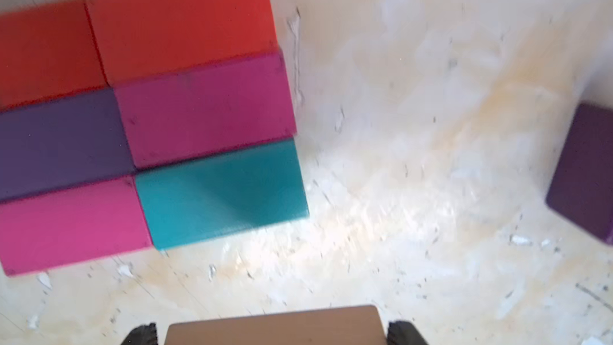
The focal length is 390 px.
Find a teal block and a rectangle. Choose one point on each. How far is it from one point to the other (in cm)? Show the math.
Teal block: at (234, 192), depth ≈ 14.2 cm
Rectangle: at (215, 108), depth ≈ 13.5 cm
Gap in the image plane ≈ 2.9 cm
Depth gap = 14.2 - 13.5 = 0.7 cm
Straight-line distance = sqrt(gap in the image plane^2 + depth gap^2) = sqrt(2.9^2 + 0.7^2) = 3.0 cm
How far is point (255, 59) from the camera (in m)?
0.130
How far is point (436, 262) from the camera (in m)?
0.164
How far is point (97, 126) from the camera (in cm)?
13.6
